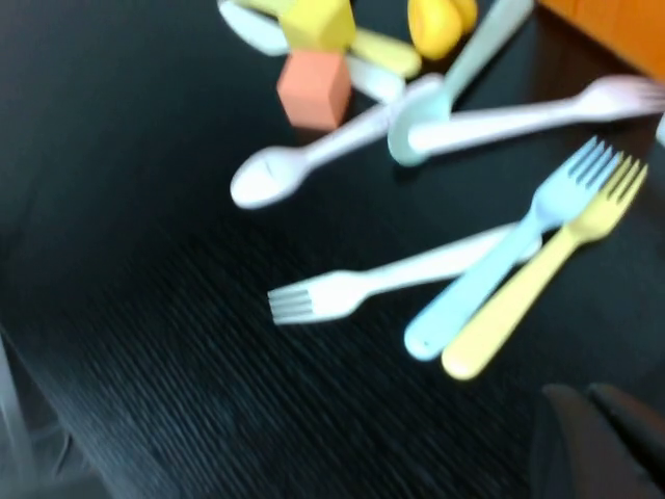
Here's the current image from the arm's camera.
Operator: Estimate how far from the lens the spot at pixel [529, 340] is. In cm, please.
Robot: 35.4 centimetres
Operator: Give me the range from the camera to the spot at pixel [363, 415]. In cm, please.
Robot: 35.3 centimetres
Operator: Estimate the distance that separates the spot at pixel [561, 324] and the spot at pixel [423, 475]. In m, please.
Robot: 0.113 metres
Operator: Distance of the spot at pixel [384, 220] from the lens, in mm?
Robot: 398 millimetres
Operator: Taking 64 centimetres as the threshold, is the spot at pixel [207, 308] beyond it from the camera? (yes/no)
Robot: no
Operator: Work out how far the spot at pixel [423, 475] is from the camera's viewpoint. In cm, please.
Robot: 33.7 centimetres
